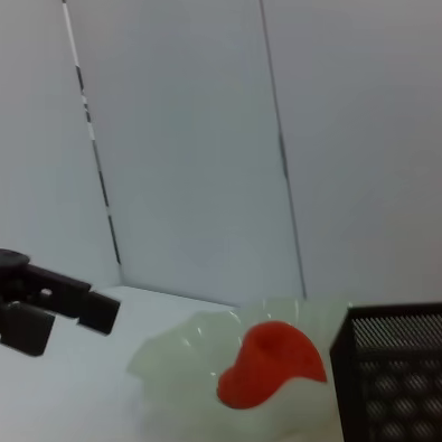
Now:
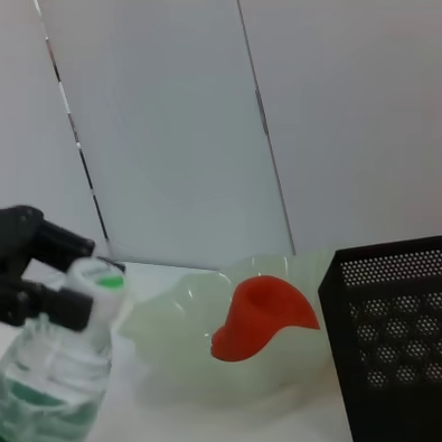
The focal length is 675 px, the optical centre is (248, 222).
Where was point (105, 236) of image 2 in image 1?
[118, 261]
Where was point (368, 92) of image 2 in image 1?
[389, 146]
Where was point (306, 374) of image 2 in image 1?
[310, 424]
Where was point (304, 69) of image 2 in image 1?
[327, 119]
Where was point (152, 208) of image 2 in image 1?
[167, 239]
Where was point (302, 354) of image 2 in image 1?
[308, 405]
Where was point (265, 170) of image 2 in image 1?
[282, 212]
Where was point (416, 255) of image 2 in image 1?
[428, 318]
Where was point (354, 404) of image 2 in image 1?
out of view
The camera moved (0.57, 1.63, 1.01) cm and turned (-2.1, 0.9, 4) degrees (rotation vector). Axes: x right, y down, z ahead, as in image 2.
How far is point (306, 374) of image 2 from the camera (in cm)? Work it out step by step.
Match in image 1: (310, 424)
Lens distortion: small
Corrected for the turn = (310, 424) rotated by (2.1, -0.9, -4) degrees = (312, 393)
Shift in y = 393 - 374 = 19 px
Pixels from centre = 393 - 222 = 171 px
Depth = (focal length × move down - pixels from centre × move ahead) / shift = (675 × 1.63 - 171 × 1.01) / 19 = (1100.25 - 172.71) / 19 = 927.54 / 19 = 48.8 cm
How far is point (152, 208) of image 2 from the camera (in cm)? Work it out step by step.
Match in image 1: (167, 239)
Lens distortion: small
Corrected for the turn = (167, 239) rotated by (2.1, -0.9, -4) degrees = (157, 220)
Shift in y = 220 - 208 = 12 px
Pixels from centre = 220 - 222 = -2 px
Depth = (focal length × move down - pixels from centre × move ahead) / shift = (675 × 1.63 - (-2) × 1.01) / 12 = (1100.25 - (-2.02)) / 12 = 1102.27 / 12 = 91.9 cm
